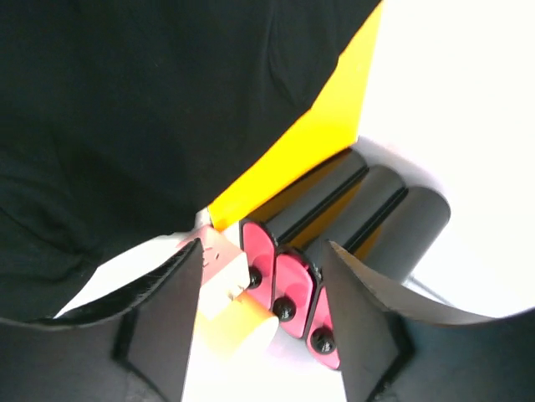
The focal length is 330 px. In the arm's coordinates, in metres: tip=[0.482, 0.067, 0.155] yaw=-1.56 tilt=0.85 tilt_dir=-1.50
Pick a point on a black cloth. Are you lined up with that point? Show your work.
Black cloth: at (140, 105)
Going straight down, the gripper lands at: (108, 135)
Gap right in the picture ≈ 0.026 m
Gap up in the picture ≈ 0.010 m
Picture right, in the arm's axes = (cos(yaw), sin(yaw)) = (cos(-1.56), sin(-1.56)) = (0.011, -1.000)
Picture up, in the arm's axes = (-sin(yaw), cos(yaw)) = (1.000, 0.011)
Move = gap right × picture right + gap up × picture up = 0.026 × (0.011, -1.000) + 0.010 × (1.000, 0.011) = (0.010, -0.026) m
Target = tip + move = (0.482, 0.067) + (0.010, -0.026) = (0.492, 0.041) m
Distance to move = √(0.010² + (-0.026)²) = 0.028 m
Lined up (within 0.02 m)? 0.028 ≥ 0.02, so no
